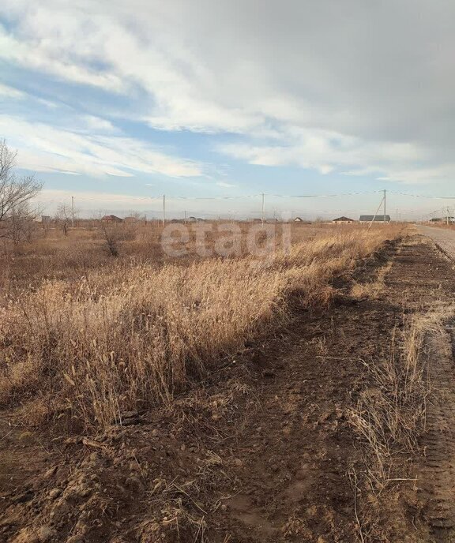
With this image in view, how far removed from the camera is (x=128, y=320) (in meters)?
4.53

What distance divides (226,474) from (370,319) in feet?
13.8

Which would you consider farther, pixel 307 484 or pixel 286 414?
pixel 286 414

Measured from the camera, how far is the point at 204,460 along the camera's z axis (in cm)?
232

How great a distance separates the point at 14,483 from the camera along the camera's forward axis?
2154 mm

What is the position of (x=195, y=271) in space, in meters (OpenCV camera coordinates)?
(-0.72, -0.01, 7.88)

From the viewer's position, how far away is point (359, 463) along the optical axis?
2.29 meters

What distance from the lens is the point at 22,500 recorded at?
6.54 feet

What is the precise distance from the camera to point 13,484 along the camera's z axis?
2145mm

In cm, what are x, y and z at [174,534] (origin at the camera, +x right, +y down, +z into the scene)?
(-26, 130, 172)

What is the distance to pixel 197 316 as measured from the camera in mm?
4367

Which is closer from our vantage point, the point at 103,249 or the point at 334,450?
the point at 334,450

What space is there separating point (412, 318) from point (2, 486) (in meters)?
5.57

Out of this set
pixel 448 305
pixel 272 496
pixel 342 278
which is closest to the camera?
pixel 272 496

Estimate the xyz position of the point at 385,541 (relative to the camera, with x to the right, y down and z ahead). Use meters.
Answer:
(0.78, 1.33, 1.73)

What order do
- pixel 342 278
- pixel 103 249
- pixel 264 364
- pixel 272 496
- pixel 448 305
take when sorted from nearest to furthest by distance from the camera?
pixel 272 496, pixel 264 364, pixel 448 305, pixel 342 278, pixel 103 249

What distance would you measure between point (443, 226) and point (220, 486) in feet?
276

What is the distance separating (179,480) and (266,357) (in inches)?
84.9

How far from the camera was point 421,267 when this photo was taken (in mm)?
11969

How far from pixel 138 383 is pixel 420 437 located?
2292 mm

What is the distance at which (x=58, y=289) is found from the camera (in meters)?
5.81

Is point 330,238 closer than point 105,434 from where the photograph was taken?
No

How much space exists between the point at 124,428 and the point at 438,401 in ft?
8.62
